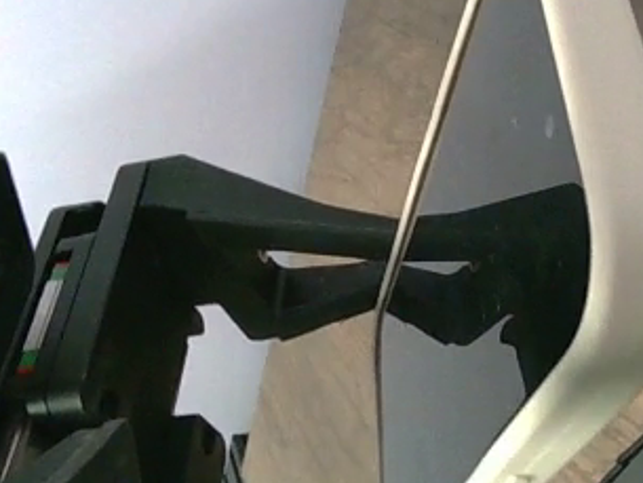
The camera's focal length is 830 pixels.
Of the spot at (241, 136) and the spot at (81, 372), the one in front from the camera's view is the spot at (81, 372).
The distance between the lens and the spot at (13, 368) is 19.1 centimeters.
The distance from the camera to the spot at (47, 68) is 71.9 centimeters.
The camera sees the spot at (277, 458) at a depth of 71.5 centimeters.
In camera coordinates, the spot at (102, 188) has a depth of 76.2 centimeters.
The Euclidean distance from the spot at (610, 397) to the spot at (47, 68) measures 70.1 centimeters.
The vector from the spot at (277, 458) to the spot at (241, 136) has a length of 29.0 centimeters.
